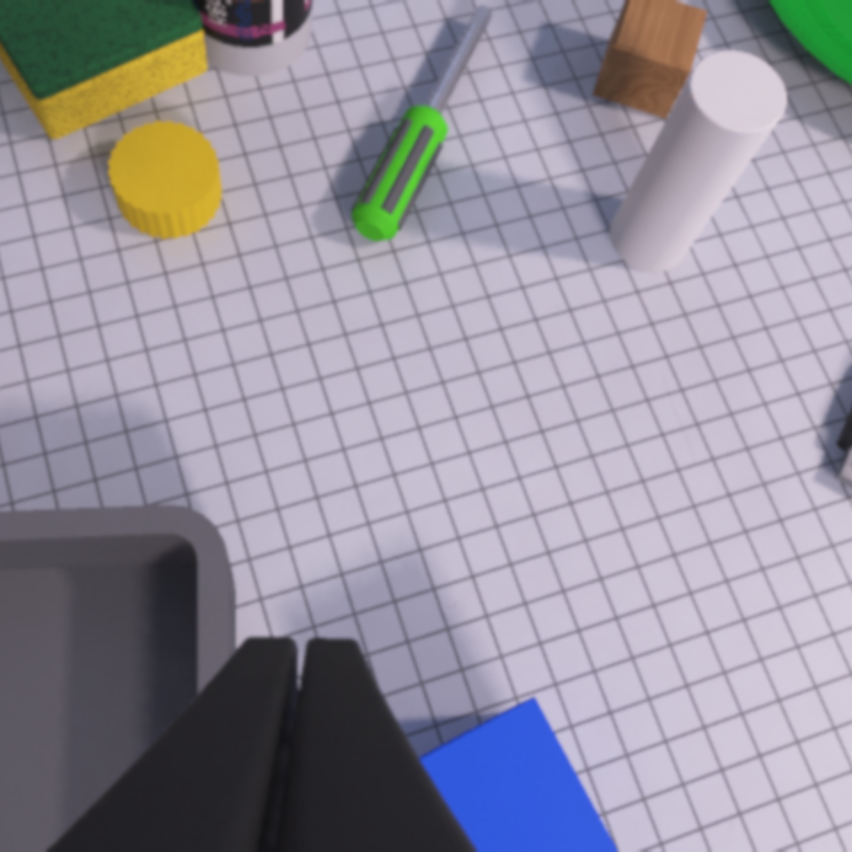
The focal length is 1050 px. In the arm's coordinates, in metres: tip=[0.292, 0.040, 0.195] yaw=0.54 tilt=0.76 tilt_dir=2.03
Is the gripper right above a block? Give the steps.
Block: pixel (650, 54)
Spot straight below the gripper: (298, 749)
Offset right in the image: about 0.108 m
Offset up in the image: about 0.228 m
Image right, in the arm's axes = (cos(yaw), sin(yaw)) = (cos(0.54), sin(0.54)) = (0.858, 0.514)
Image up, in the arm's axes = (-sin(yaw), cos(yaw)) = (-0.514, 0.858)
Move = offset right * image right + offset up * image up = 0.108 * (0.858, 0.514) + 0.228 * (-0.514, 0.858) = (-0.025, 0.251) m
New position = tip + move = (0.292, 0.040) + (-0.025, 0.251) = (0.267, 0.291) m
Length of the move = sqrt((-0.025)^2 + 0.251^2) = 0.252 m
Lined up (within 0.02 m)? 0.252 >= 0.02, so no
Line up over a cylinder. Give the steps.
Cylinder: pixel (696, 158)
Spot straight below the gripper: (298, 749)
Offset right in the image: about 0.106 m
Offset up in the image: about 0.161 m
Image right, in the arm's axes = (cos(yaw), sin(yaw)) = (cos(0.54), sin(0.54)) = (0.858, 0.514)
Image up, in the arm's axes = (-sin(yaw), cos(yaw)) = (-0.514, 0.858)
Move = offset right * image right + offset up * image up = 0.106 * (0.858, 0.514) + 0.161 * (-0.514, 0.858) = (0.008, 0.193) m
New position = tip + move = (0.292, 0.040) + (0.008, 0.193) = (0.300, 0.233) m
Length of the move = sqrt(0.008^2 + 0.193^2) = 0.193 m
Lined up to begin with (within 0.02 m)? 0.193 >= 0.02, so no
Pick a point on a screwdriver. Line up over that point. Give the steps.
Screwdriver: pixel (414, 146)
Spot straight below the gripper: (298, 749)
Offset right in the image: about 0.029 m
Offset up in the image: about 0.192 m
Image right, in the arm's axes = (cos(yaw), sin(yaw)) = (cos(0.54), sin(0.54)) = (0.858, 0.514)
Image up, in the arm's axes = (-sin(yaw), cos(yaw)) = (-0.514, 0.858)
Move = offset right * image right + offset up * image up = 0.029 * (0.858, 0.514) + 0.192 * (-0.514, 0.858) = (-0.074, 0.180) m
New position = tip + move = (0.292, 0.040) + (-0.074, 0.180) = (0.218, 0.220) m
Length of the move = sqrt((-0.074)^2 + 0.180^2) = 0.195 m
Lined up to begin with (within 0.02 m)? 0.195 >= 0.02, so no
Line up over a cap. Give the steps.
Cap: pixel (165, 180)
Spot straight below the gripper: (298, 749)
Offset right in the image: about -0.051 m
Offset up in the image: about 0.174 m
Image right, in the arm's axes = (cos(yaw), sin(yaw)) = (cos(0.54), sin(0.54)) = (0.858, 0.514)
Image up, in the arm's axes = (-sin(yaw), cos(yaw)) = (-0.514, 0.858)
Move = offset right * image right + offset up * image up = -0.051 * (0.858, 0.514) + 0.174 * (-0.514, 0.858) = (-0.133, 0.123) m
New position = tip + move = (0.292, 0.040) + (-0.133, 0.123) = (0.159, 0.163) m
Length of the move = sqrt((-0.133)^2 + 0.123^2) = 0.181 m
Lined up to begin with (within 0.02 m)? 0.181 >= 0.02, so no
